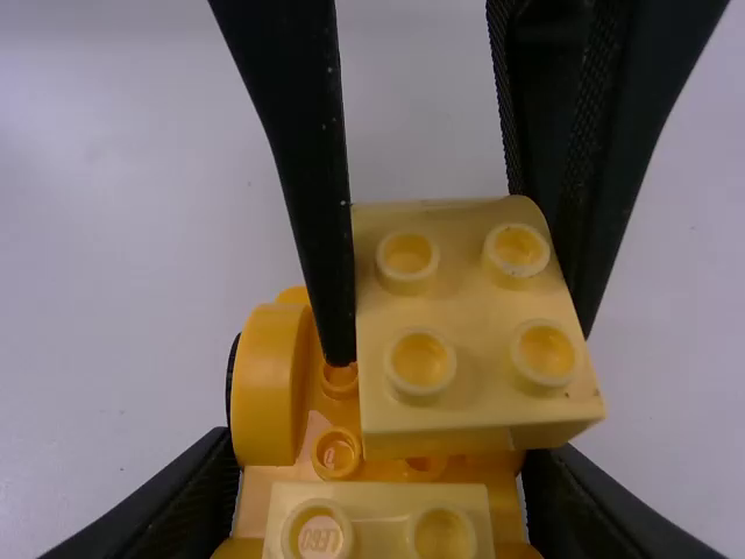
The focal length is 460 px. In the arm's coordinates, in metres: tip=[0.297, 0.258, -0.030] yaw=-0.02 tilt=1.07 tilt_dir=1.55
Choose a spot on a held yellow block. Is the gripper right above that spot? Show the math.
Held yellow block: pixel (467, 313)
Spot straight below the gripper: (377, 452)
Gap right in the picture ≈ 0.012 m
Gap up in the picture ≈ 0.008 m
Picture right, in the arm's axes = (cos(yaw), sin(yaw)) = (cos(-0.02), sin(-0.02)) = (1.000, -0.020)
Picture up, in the arm's axes = (-sin(yaw), cos(yaw)) = (0.020, 1.000)
Move = gap right × picture right + gap up × picture up = 0.012 × (1.000, -0.020) + 0.008 × (0.020, 1.000) = (0.012, 0.008) m
New position = tip + move = (0.297, 0.258) + (0.012, 0.008) = (0.309, 0.266) m
Distance to move = √(0.012² + 0.008²) = 0.014 m
Lined up (within 0.02 m)? 0.014 < 0.02, so yes
